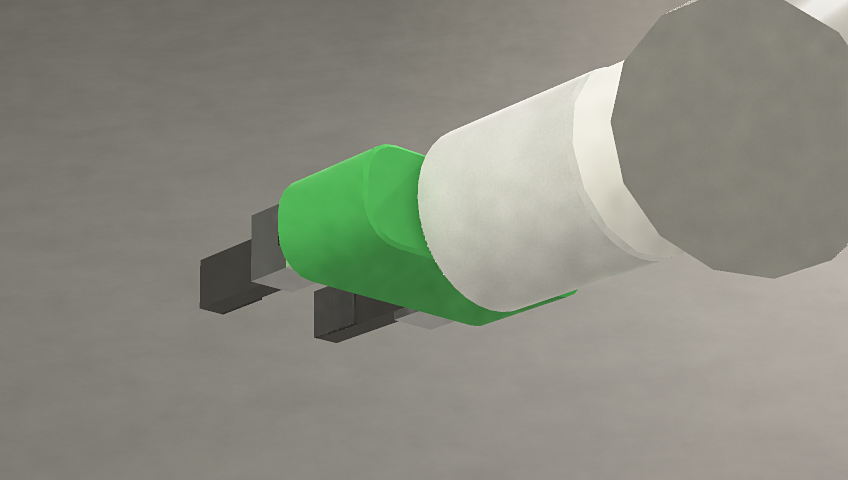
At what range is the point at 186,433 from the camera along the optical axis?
1393 millimetres

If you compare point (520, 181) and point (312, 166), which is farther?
point (312, 166)

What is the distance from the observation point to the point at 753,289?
160.6 cm

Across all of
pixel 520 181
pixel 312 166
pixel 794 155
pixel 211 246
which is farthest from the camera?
pixel 312 166

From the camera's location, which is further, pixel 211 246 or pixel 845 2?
pixel 211 246

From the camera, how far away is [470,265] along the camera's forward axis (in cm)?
78.2

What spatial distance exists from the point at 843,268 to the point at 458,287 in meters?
0.902

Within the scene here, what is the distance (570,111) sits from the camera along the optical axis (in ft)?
2.451

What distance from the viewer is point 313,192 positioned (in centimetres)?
80.1

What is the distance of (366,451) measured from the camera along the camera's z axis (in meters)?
1.355

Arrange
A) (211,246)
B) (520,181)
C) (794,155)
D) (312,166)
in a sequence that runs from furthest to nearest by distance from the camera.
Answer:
1. (312,166)
2. (211,246)
3. (520,181)
4. (794,155)

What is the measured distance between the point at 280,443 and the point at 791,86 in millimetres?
758

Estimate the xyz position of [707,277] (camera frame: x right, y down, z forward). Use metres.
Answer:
(0.212, 0.028, 1.635)

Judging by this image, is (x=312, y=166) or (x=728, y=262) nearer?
(x=728, y=262)

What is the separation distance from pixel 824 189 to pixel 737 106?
3.7cm

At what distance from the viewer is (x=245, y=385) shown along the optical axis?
1.466 metres

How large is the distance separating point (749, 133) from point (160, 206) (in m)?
1.226

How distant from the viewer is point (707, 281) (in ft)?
5.335

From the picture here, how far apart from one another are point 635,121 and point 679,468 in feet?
2.136

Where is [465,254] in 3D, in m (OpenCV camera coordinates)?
(0.015, 0.005, 0.780)

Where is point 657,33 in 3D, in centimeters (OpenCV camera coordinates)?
(7.3, -6.4, 68.0)

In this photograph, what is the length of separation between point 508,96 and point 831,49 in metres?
1.509

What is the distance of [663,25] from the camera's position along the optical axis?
0.678m
